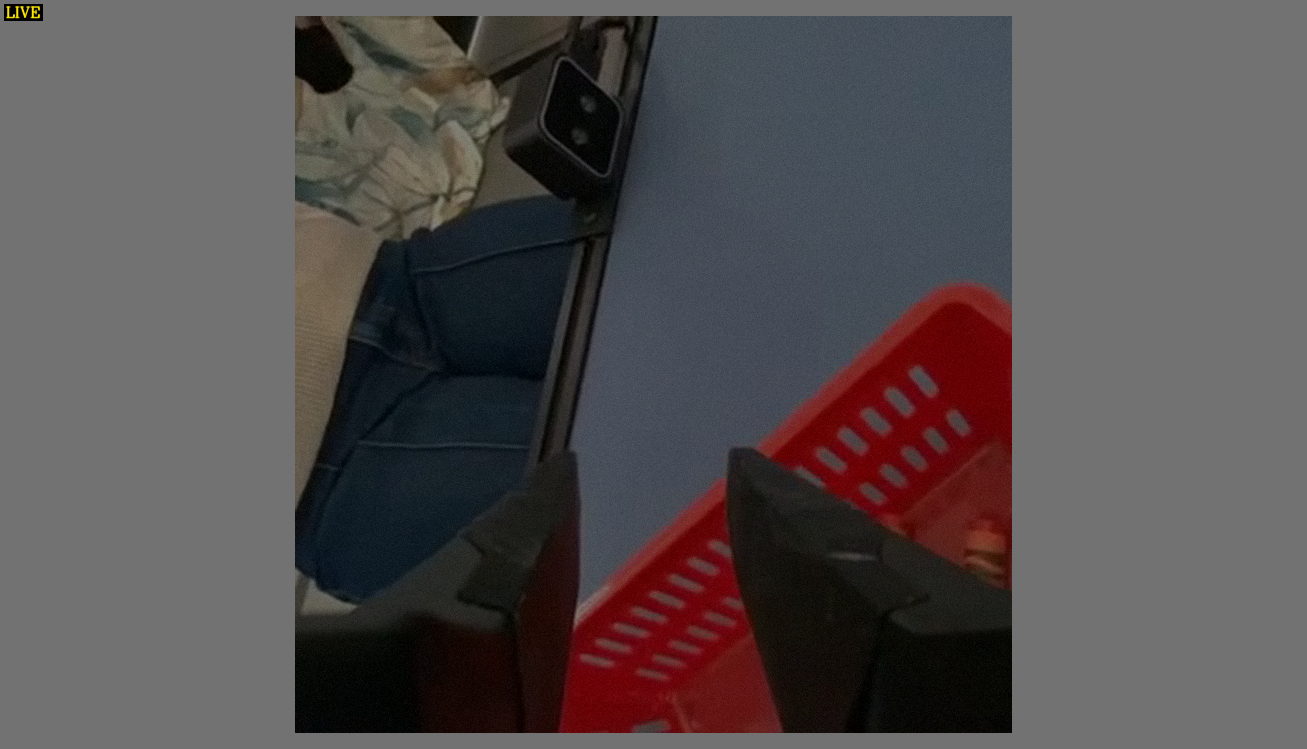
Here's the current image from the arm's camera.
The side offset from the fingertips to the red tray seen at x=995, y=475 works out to 9 cm to the right.
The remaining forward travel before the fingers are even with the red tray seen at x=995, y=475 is 5 cm.
